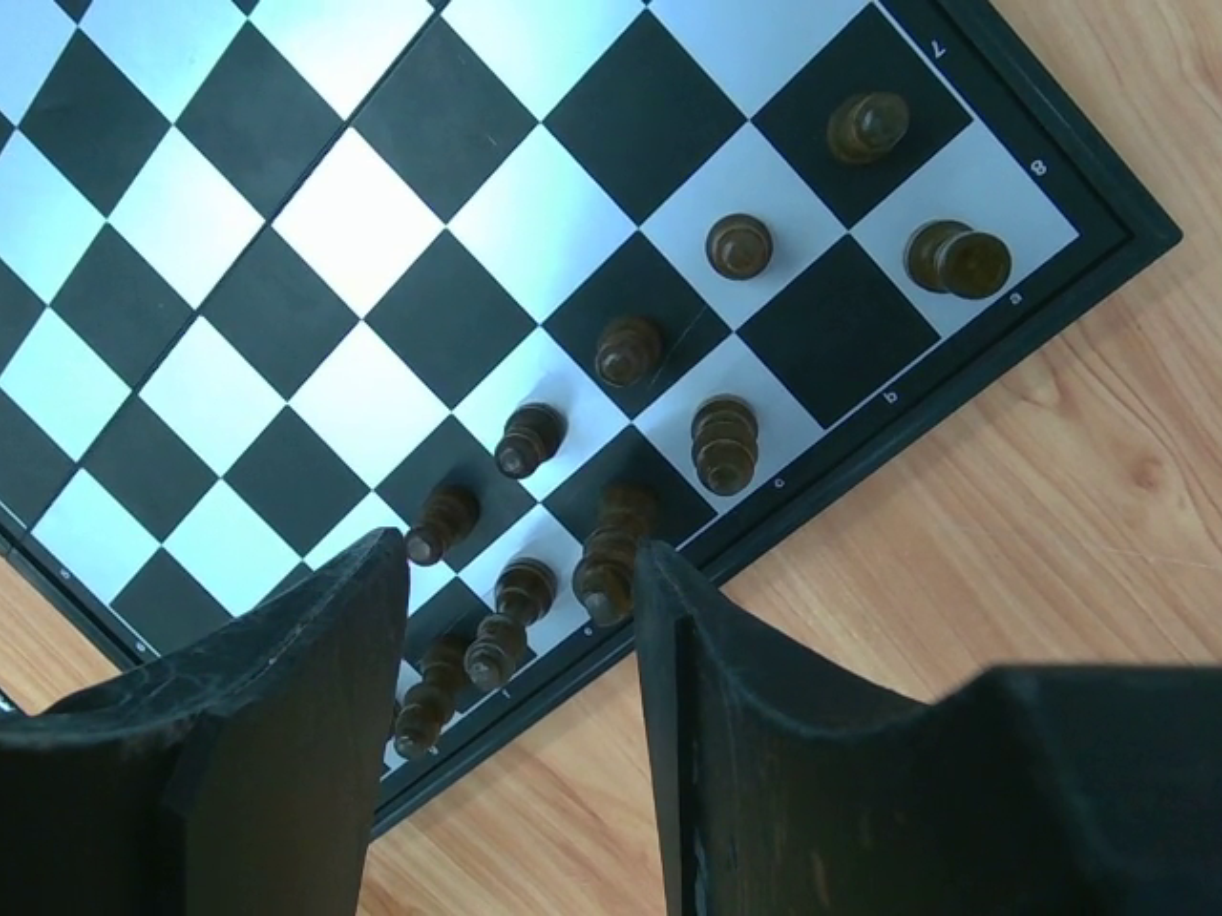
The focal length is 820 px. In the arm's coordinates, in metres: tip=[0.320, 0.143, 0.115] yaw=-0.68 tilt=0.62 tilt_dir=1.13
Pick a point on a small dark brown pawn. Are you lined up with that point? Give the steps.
Small dark brown pawn: pixel (447, 520)
Spot straight below the gripper: (579, 440)
Offset right in the picture: about -0.035 m
Offset up in the picture: about -0.020 m
Picture right, in the arm's axes = (cos(yaw), sin(yaw)) = (cos(-0.68), sin(-0.68)) = (0.778, -0.629)
Picture up, in the arm's axes = (-sin(yaw), cos(yaw)) = (0.629, 0.778)
Move = offset right * picture right + offset up * picture up = -0.035 * (0.778, -0.629) + (-0.020) * (0.629, 0.778) = (-0.040, 0.006) m
New position = tip + move = (0.320, 0.143) + (-0.040, 0.006) = (0.280, 0.149) m
Length of the move = sqrt((-0.040)^2 + 0.006^2) = 0.040 m
Lined up (within 0.02 m)? 0.040 >= 0.02, so no
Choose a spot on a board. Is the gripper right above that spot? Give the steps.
Board: pixel (296, 220)
Spot straight below the gripper: (579, 440)
Offset right in the picture: about -0.078 m
Offset up in the picture: about 0.059 m
Picture right, in the arm's axes = (cos(yaw), sin(yaw)) = (cos(-0.68), sin(-0.68)) = (0.778, -0.629)
Picture up, in the arm's axes = (-sin(yaw), cos(yaw)) = (0.629, 0.778)
Move = offset right * picture right + offset up * picture up = -0.078 * (0.778, -0.629) + 0.059 * (0.629, 0.778) = (-0.024, 0.095) m
New position = tip + move = (0.320, 0.143) + (-0.024, 0.095) = (0.296, 0.238) m
Length of the move = sqrt((-0.024)^2 + 0.095^2) = 0.098 m
Lined up (within 0.02 m)? 0.098 >= 0.02, so no
